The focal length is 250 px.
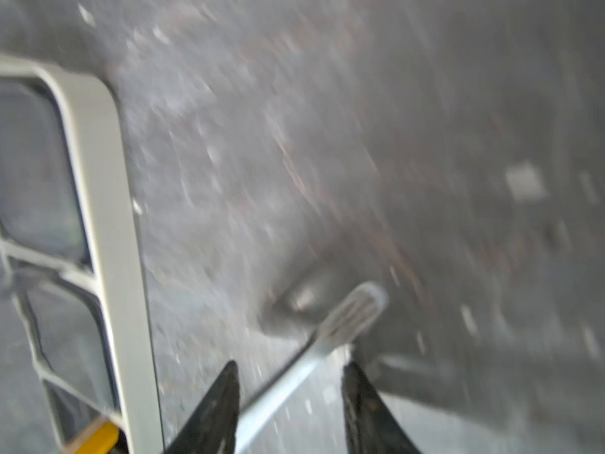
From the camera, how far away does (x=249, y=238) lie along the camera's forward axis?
0.309 ft

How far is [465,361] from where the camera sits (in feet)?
0.263

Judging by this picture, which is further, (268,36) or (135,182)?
(135,182)

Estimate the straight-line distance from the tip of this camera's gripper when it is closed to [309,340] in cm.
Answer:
1.2

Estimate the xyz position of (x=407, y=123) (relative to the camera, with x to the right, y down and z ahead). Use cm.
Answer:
(2.8, -2.5, 6.8)

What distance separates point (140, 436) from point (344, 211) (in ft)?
0.552

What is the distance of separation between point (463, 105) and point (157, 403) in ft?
0.642

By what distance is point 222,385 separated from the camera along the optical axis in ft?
0.241

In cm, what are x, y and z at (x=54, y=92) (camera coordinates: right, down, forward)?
(-8.3, -4.2, 8.2)

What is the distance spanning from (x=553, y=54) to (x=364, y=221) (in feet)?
0.173

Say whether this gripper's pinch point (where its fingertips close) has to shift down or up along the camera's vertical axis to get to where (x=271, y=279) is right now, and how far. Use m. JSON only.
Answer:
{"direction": "up", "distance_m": 0.032}

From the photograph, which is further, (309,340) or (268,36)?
(309,340)

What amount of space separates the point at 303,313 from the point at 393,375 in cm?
3.7

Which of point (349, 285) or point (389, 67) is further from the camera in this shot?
point (349, 285)

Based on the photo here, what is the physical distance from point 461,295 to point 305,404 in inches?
2.99

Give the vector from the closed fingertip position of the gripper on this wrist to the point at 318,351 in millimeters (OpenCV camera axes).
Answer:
(8, -7, 1)

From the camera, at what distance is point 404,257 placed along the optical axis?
0.254 feet

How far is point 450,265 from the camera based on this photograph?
0.074m

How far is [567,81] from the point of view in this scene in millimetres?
56

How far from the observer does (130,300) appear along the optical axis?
11.8 cm

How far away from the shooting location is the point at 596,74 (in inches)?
2.15

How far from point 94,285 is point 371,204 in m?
0.117

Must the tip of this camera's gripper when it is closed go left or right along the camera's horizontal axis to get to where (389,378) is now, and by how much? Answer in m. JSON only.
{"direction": "right", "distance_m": 0.033}

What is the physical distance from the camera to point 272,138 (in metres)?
0.081

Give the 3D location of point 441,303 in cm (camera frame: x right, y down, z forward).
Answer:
(4.2, 2.1, 7.8)
